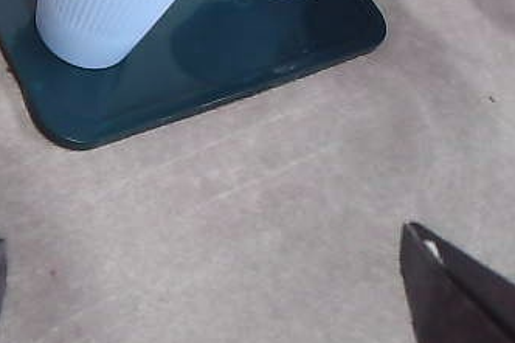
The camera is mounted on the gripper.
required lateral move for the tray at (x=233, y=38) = right
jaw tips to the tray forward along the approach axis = 12.7 inches
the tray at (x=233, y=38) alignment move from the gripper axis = right: 0.7 inches, down: 2.4 inches
